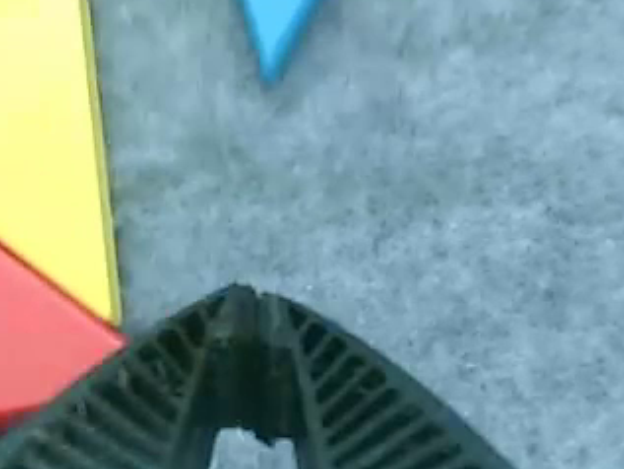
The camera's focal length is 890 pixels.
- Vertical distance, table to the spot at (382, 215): 0.0 centimeters
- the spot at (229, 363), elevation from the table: 5.2 centimeters
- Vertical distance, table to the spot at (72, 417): 6.8 centimeters
